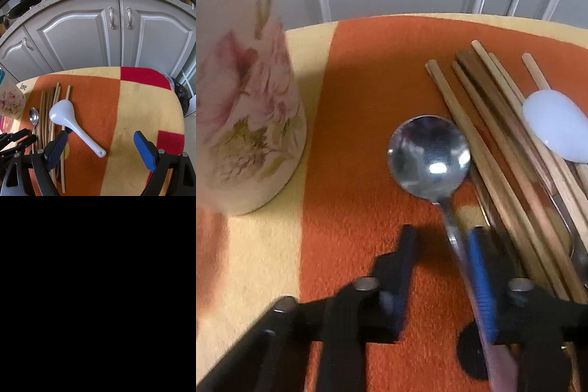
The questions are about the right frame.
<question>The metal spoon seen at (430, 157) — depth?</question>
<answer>~0.124 m</answer>
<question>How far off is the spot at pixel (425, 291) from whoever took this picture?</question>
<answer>~0.121 m</answer>
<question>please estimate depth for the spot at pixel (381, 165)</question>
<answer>~0.142 m</answer>
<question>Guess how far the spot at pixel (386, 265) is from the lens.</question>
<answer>~0.095 m</answer>
